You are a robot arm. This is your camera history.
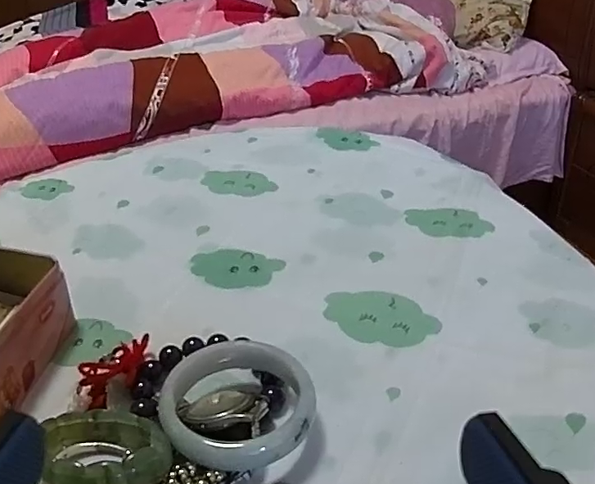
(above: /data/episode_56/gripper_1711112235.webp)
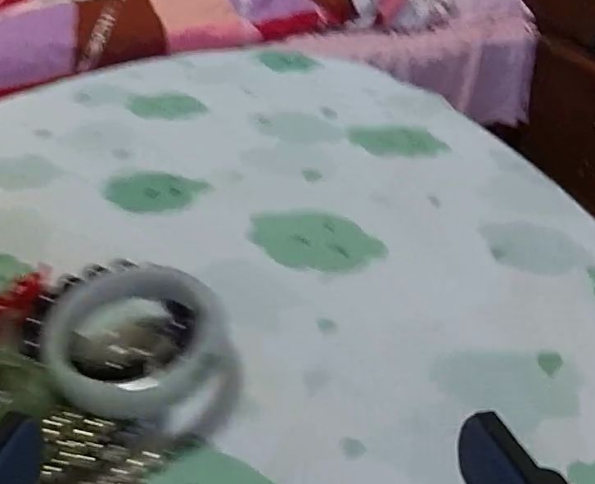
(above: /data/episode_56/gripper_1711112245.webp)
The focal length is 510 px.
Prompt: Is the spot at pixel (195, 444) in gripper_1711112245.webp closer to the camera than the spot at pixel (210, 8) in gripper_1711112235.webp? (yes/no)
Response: yes

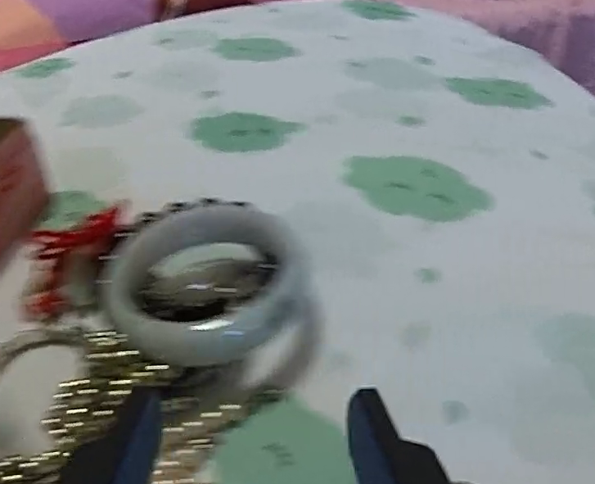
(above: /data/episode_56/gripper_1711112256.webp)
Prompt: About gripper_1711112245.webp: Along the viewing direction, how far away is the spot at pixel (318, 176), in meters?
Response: 0.310

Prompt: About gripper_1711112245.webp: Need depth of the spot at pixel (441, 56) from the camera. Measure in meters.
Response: 1.125

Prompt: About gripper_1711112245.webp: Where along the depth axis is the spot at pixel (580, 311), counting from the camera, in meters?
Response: 0.217

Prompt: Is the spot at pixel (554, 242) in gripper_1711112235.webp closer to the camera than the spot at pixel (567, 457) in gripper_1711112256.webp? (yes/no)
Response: no

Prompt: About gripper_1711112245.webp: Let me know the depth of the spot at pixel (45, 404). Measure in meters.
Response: 0.156

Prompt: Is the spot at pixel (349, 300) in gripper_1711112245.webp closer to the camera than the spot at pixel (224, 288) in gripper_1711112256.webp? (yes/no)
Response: no

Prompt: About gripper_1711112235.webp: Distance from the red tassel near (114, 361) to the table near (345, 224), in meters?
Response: 0.204

